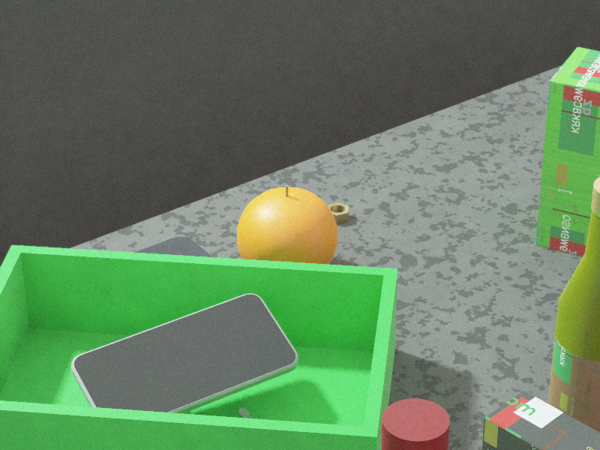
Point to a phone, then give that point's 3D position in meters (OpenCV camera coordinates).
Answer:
(188, 360), at (-0.081, 0.098, 1.170)

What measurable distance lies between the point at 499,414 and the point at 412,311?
0.39 metres

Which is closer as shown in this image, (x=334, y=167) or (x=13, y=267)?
(x=13, y=267)

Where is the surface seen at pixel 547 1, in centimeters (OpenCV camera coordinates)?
(31.3, -28.3, 204.6)

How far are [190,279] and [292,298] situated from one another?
0.08 metres

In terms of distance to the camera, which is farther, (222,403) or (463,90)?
(463,90)

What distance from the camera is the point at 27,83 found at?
5.329ft

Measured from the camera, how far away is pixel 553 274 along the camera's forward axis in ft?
4.45

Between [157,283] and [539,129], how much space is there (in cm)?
48.8

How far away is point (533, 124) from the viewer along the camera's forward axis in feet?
5.17

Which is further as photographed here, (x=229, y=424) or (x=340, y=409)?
(x=340, y=409)

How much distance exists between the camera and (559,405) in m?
1.10

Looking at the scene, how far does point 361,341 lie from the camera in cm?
125.5

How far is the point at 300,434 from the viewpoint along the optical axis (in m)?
1.06

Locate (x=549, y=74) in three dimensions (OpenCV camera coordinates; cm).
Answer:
(25.7, -15.5, 166.7)

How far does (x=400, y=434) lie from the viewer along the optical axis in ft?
2.33

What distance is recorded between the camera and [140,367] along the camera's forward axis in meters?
1.16

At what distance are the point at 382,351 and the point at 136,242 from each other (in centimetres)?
33.7
